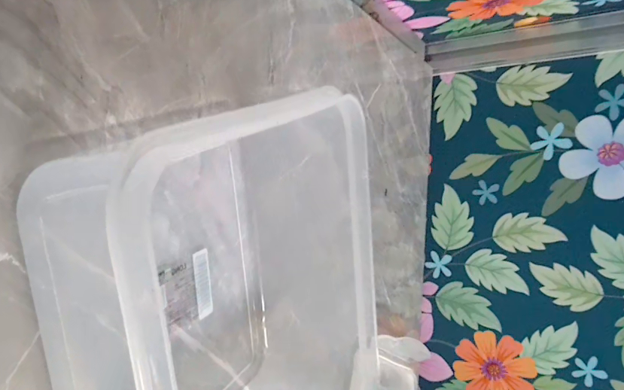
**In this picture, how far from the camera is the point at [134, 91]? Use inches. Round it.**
approx. 9 in

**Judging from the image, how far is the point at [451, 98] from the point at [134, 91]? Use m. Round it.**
approx. 0.57 m

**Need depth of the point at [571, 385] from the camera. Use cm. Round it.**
approx. 68 cm

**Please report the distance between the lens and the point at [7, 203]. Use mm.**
approx. 164 mm

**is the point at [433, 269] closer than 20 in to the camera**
no

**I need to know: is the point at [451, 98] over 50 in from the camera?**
no

